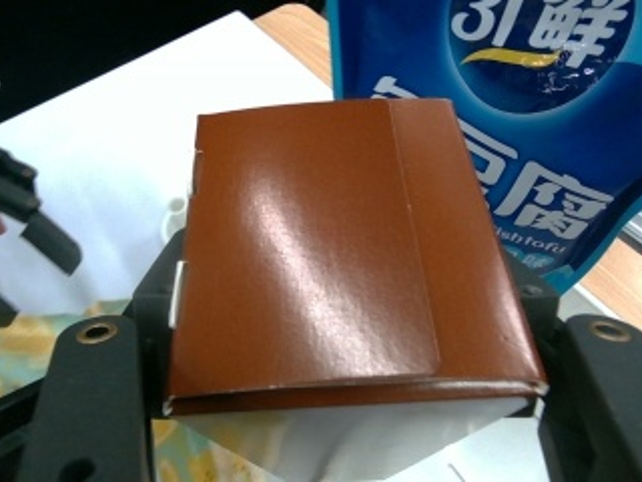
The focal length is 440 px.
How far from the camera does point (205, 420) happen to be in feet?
0.232

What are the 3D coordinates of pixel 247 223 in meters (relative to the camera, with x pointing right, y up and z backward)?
(-0.014, 0.003, -0.082)

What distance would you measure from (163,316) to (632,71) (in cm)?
17.0

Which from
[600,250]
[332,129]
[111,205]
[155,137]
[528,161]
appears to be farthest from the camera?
[155,137]

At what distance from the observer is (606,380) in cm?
6.3

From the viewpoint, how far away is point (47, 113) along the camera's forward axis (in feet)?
1.476

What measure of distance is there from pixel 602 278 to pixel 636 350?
1.086ft

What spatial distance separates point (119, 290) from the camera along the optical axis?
34.3cm

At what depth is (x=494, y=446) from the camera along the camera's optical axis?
0.273 meters

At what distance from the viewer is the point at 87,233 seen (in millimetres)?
373

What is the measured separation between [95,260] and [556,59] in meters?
0.349

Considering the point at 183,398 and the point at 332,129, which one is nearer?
the point at 183,398

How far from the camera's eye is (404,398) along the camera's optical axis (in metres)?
0.068

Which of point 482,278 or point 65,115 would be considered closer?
point 482,278

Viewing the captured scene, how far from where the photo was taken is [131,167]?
407mm

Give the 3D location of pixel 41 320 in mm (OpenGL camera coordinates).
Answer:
(-165, -47, -248)
